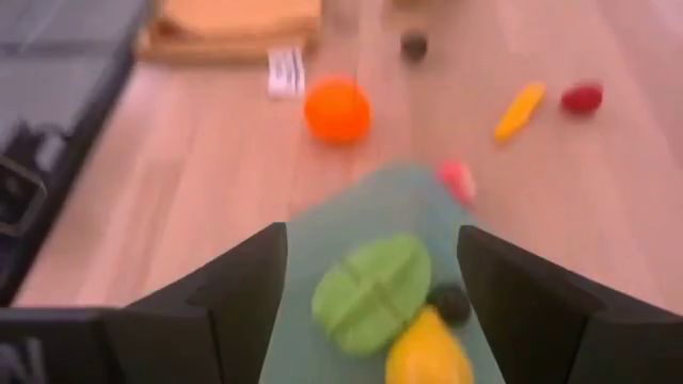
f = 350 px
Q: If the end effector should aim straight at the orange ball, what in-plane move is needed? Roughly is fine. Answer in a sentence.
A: The end effector points straight at the orange ball after shifting 13 mm left and 23 mm up.
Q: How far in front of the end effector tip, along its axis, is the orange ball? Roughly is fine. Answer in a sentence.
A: Along where the gripper points, the separation between its tips and the orange ball is 172 mm.
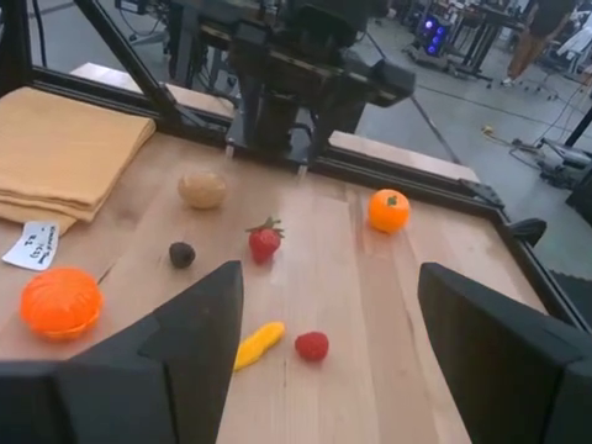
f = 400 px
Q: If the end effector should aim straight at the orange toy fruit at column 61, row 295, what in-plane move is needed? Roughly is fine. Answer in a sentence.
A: The end effector points straight at the orange toy fruit at column 61, row 295 after shifting 168 mm left and 91 mm down.
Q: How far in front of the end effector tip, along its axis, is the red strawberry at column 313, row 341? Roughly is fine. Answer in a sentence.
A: Along where the gripper points, the separation between its tips and the red strawberry at column 313, row 341 is 172 mm.
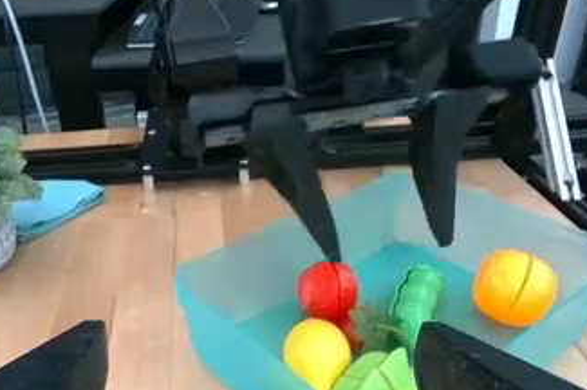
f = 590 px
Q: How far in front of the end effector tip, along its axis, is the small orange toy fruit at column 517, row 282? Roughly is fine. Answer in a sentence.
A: Along where the gripper points, the separation between its tips and the small orange toy fruit at column 517, row 282 is 273 mm.
